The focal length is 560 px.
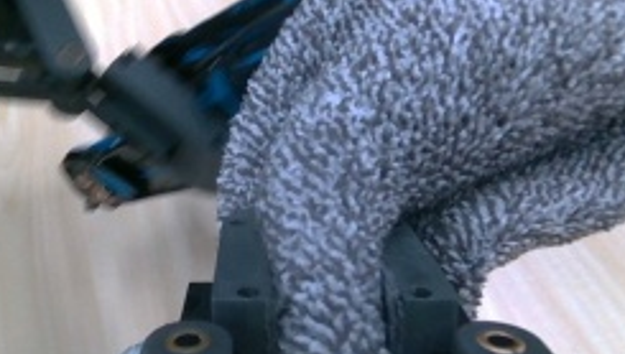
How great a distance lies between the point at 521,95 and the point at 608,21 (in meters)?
0.015

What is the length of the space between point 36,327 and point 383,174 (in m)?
0.218

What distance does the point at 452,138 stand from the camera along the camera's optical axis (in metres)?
0.089

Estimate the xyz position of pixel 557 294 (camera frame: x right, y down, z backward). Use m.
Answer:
(0.100, 0.049, -0.234)

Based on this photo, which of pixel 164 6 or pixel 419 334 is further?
pixel 164 6

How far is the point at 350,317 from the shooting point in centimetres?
7.8

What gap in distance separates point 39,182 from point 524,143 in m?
0.278

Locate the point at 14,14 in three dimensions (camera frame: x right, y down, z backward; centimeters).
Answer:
(-6.8, -3.7, -12.2)

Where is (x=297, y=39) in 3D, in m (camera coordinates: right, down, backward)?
(-0.003, -0.024, -0.098)

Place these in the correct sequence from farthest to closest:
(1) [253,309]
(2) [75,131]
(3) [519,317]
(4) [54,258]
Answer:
(2) [75,131], (4) [54,258], (3) [519,317], (1) [253,309]

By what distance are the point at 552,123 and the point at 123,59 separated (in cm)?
8.6

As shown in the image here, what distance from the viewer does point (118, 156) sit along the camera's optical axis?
0.178 meters

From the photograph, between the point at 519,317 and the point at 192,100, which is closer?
the point at 192,100

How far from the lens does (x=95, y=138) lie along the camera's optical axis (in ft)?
1.032

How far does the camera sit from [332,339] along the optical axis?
0.250 ft

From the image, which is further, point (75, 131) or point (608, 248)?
point (75, 131)

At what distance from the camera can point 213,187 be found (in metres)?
0.134

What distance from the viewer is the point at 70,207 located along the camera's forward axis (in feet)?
0.932

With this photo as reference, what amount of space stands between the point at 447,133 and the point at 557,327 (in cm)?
17.0

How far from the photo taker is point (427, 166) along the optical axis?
91mm

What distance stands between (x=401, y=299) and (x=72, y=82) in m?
0.086

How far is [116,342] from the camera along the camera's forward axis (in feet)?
0.768

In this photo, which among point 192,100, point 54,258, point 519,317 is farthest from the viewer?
point 54,258
